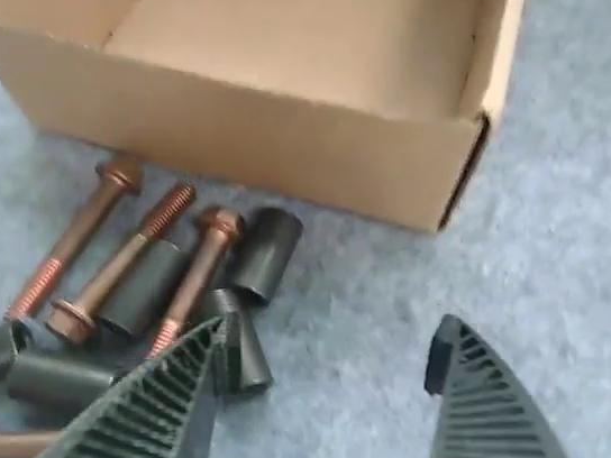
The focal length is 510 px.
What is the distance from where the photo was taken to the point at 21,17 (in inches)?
7.76

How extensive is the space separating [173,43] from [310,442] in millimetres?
208

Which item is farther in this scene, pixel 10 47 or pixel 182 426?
pixel 10 47

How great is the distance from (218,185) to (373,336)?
0.302 feet

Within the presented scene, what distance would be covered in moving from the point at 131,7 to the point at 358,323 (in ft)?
0.663

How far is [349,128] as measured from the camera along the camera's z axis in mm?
161

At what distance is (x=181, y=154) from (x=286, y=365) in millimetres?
96

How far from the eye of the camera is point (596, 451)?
162mm

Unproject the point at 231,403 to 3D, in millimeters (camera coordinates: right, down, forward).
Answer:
(-25, 60, 173)

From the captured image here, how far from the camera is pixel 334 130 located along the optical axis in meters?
0.164

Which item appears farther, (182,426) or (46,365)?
(46,365)

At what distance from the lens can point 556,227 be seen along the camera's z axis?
0.201 meters

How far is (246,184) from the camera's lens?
0.698 ft

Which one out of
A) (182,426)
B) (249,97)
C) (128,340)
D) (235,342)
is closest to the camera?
(182,426)

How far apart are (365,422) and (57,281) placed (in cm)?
12.5

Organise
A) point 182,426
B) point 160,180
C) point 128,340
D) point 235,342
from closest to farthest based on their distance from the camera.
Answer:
point 182,426
point 235,342
point 128,340
point 160,180

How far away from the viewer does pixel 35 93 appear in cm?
20.3

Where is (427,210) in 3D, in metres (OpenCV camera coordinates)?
(0.045, -0.007, 0.188)

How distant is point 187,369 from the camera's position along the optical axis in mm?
105

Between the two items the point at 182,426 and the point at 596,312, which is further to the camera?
the point at 596,312

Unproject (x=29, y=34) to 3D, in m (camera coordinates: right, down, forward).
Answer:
(-0.091, -0.065, 0.169)

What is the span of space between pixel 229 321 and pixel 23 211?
145mm

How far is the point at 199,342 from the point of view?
11.2 centimetres
